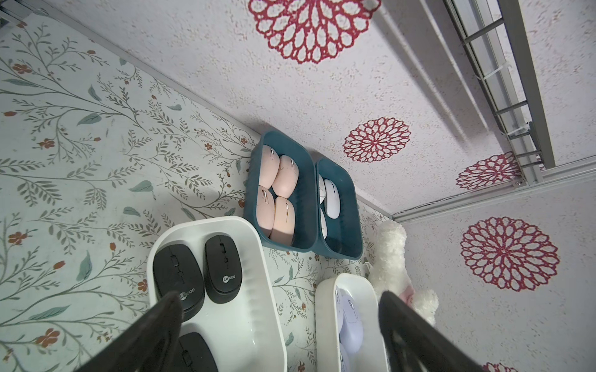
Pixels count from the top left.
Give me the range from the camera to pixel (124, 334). 69 mm
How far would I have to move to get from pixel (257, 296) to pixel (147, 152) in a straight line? 289 mm
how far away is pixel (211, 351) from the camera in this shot 301 mm
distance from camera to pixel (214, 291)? 308 mm
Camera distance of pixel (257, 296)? 354 mm
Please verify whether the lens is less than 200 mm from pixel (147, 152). No
